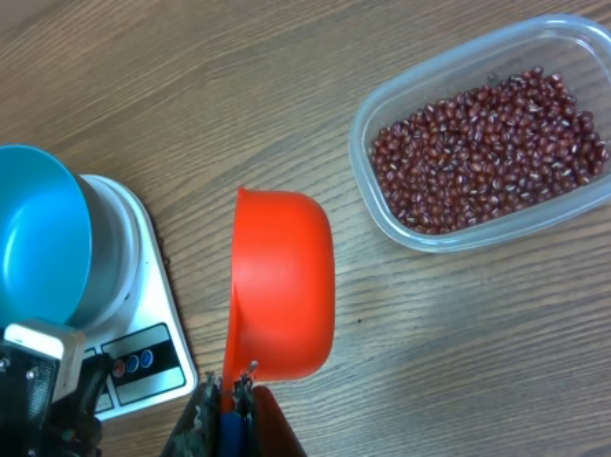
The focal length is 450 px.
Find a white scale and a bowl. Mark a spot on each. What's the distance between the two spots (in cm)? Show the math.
White scale: at (133, 331), depth ≈ 38.0 cm
Bowl: at (565, 43), depth ≈ 26.7 cm
Gap in the image plane ≈ 34.9 cm
Depth gap = 38.0 − 26.7 = 11.3 cm
Total distance = √(gap in the image plane² + depth gap²) = √(34.9² + 11.3²) = 36.7 cm
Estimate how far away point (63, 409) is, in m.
0.284
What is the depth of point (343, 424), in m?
0.338
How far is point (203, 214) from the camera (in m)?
0.397
